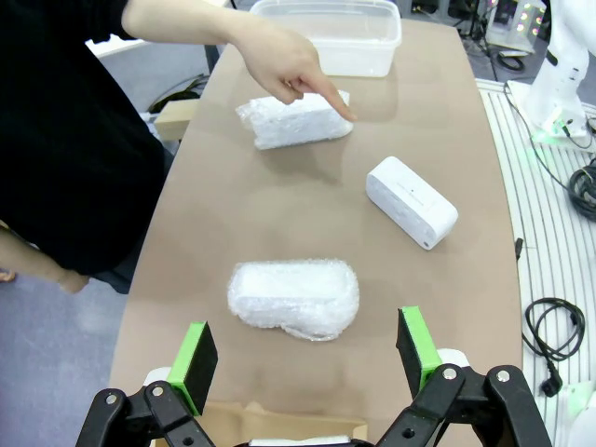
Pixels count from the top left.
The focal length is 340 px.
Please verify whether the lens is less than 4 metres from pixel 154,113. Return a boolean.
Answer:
True
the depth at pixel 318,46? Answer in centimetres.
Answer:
57.7 centimetres
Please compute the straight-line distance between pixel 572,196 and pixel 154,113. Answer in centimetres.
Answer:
204.0 centimetres
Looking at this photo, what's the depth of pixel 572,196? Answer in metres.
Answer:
0.620 metres
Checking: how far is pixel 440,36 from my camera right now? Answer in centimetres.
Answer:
71.8 centimetres
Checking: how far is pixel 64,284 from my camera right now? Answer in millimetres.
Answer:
591 millimetres
